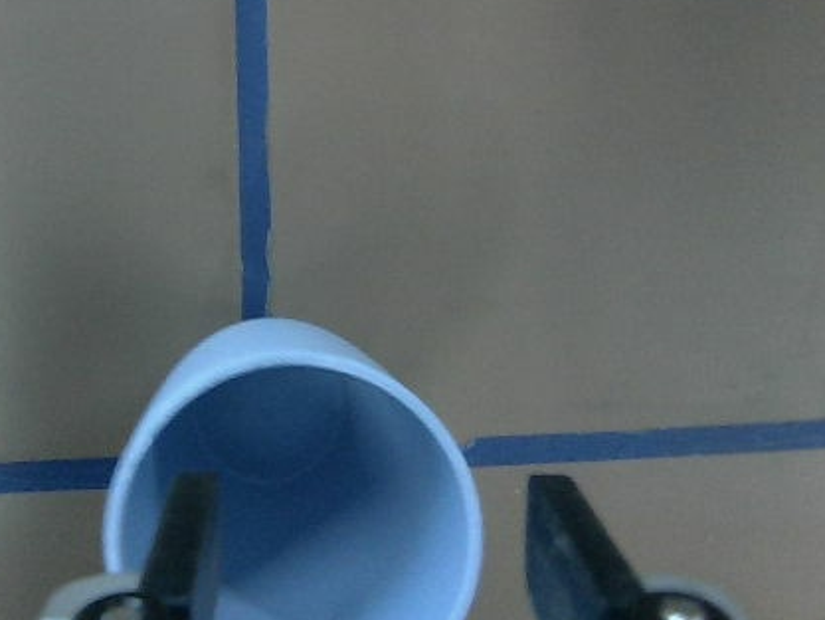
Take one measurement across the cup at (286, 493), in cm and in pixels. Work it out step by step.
Physical span ≈ 7.6 cm
Edges: (109, 493), (475, 493)
Span in the image = 475 - 109 = 366 px
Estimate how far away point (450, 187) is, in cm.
29.2
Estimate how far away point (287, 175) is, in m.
0.287
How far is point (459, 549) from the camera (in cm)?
19.9
